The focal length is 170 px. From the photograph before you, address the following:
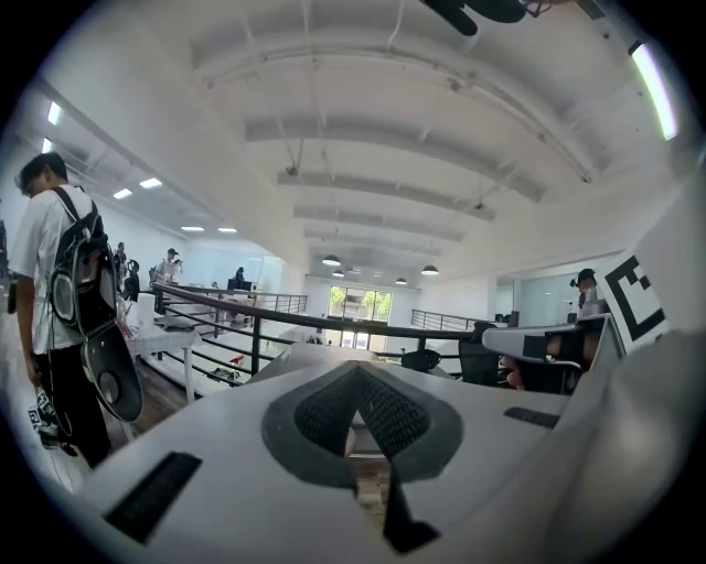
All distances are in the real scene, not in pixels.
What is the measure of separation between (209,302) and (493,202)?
5292mm

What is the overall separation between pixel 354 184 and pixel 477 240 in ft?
13.686

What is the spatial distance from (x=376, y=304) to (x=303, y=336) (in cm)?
361.4

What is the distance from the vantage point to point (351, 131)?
198.4cm

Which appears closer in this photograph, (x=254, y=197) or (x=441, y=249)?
(x=254, y=197)

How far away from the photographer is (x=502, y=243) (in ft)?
12.022

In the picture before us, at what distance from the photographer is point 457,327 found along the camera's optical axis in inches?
194.11

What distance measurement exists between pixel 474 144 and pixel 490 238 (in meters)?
3.254

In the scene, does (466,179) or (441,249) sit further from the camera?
(441,249)

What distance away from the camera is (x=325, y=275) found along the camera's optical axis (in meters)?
7.205

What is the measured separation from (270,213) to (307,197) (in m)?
1.116

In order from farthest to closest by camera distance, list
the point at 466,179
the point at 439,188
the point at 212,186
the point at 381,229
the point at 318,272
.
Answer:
the point at 318,272
the point at 381,229
the point at 439,188
the point at 466,179
the point at 212,186

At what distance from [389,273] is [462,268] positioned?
2998 mm

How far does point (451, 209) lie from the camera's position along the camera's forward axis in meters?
3.552

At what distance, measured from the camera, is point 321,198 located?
4188mm

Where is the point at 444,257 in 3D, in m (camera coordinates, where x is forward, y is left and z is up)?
(6.146, -3.530, 0.923)

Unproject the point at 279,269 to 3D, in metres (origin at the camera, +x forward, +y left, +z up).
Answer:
(5.283, 2.527, 0.369)

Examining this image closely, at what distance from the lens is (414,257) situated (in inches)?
267.71

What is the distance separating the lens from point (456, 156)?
2055 millimetres

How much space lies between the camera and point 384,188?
135.49 inches

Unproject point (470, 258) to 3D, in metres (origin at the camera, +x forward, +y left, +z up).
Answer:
(4.813, -3.777, 0.724)

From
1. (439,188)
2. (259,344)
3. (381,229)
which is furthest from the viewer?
(381,229)

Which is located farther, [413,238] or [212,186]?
[413,238]
